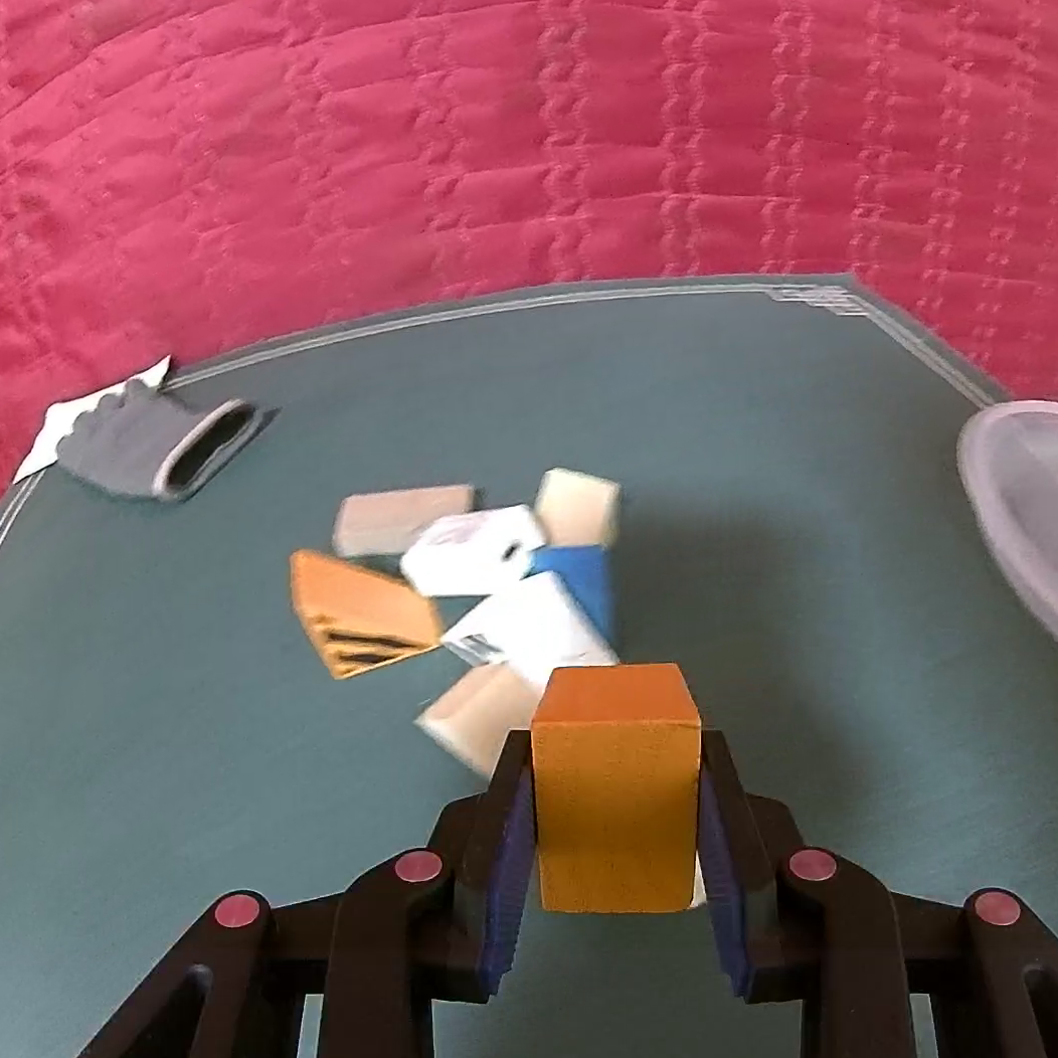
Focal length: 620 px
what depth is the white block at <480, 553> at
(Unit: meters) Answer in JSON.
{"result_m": 0.212}
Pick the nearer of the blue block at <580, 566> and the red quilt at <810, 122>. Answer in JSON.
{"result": "blue block"}
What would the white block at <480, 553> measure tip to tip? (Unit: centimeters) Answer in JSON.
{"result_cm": 5.6}
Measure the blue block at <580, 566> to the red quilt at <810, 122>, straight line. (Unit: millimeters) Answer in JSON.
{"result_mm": 503}
